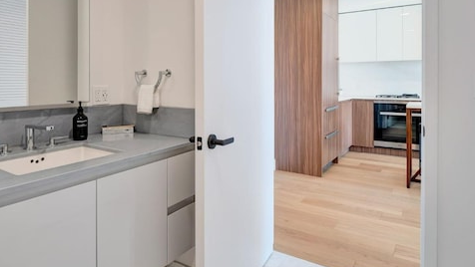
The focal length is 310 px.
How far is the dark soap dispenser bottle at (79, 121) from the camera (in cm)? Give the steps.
Edges: (80, 101), (79, 140)
Real size ≈ 21.6 cm
Size in pixels = sqrt((80 - 79)^2 + (140 - 101)^2) = 39 px
Depth = focal length * real size / size in pixels = 310 * 21.6 / 39 = 171.7 cm
